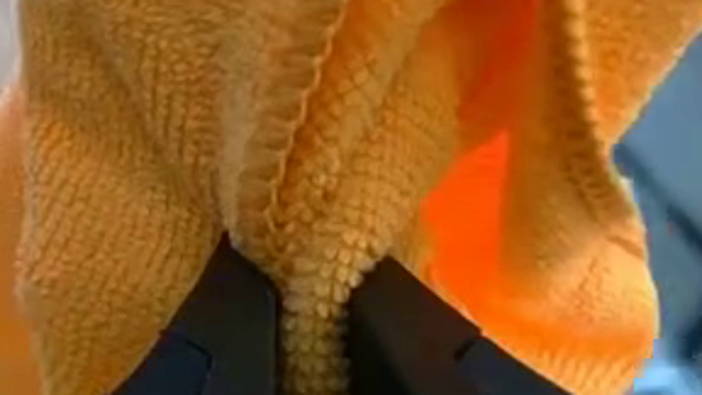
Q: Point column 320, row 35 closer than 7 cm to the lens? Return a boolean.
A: false
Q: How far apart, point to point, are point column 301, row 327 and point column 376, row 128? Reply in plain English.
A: Straight-line distance, point column 301, row 327 to point column 376, row 128: 2.8 cm.
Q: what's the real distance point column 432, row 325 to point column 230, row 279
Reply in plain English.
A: The distance from point column 432, row 325 to point column 230, row 279 is 2.3 cm.
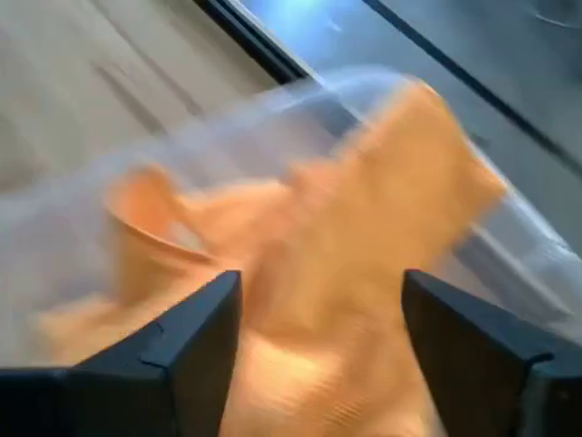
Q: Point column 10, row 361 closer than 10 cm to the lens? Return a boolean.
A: false
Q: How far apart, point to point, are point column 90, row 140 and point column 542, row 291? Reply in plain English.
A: Straight-line distance, point column 90, row 140 to point column 542, row 291: 41.1 cm.
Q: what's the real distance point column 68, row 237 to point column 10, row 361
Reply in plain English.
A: The distance from point column 68, row 237 to point column 10, row 361 is 9.3 cm.
